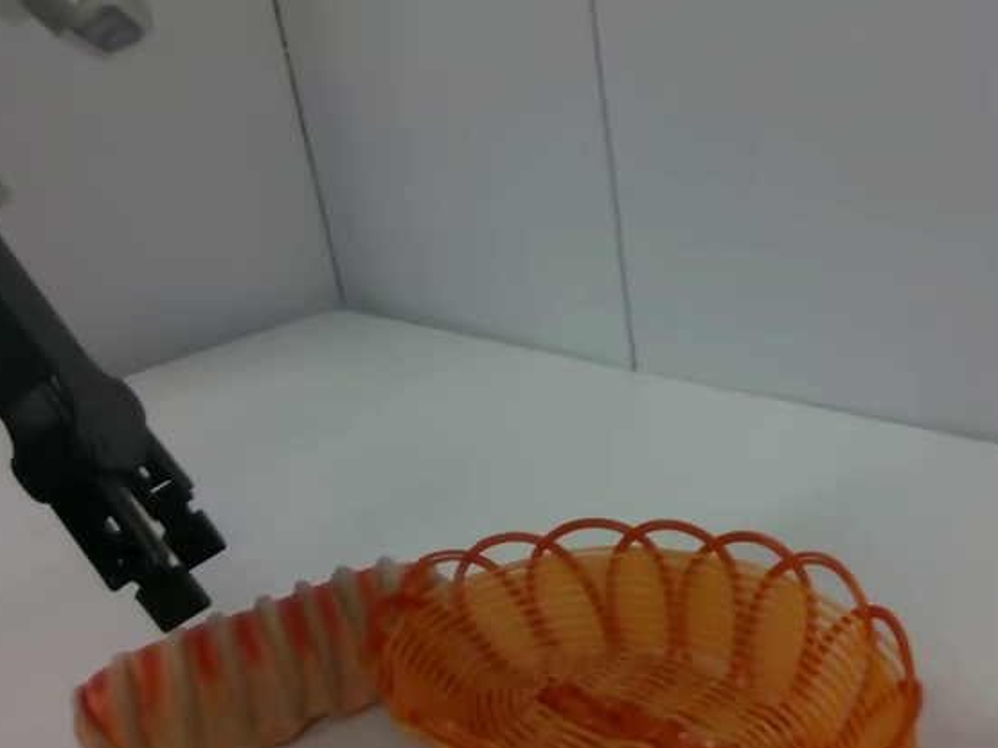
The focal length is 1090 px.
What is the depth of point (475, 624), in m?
0.406
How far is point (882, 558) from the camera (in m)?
0.469
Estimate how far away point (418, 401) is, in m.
0.763
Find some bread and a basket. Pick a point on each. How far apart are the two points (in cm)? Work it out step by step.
Bread: pixel (232, 685), depth ~ 39.8 cm
Basket: pixel (671, 703), depth ~ 37.3 cm
Gap across the image ~ 15.7 cm
Depth gap = 39.8 - 37.3 = 2.5 cm
Straight-line distance = sqrt(gap across the image**2 + depth gap**2) = sqrt(15.7**2 + 2.5**2) = 15.9 cm
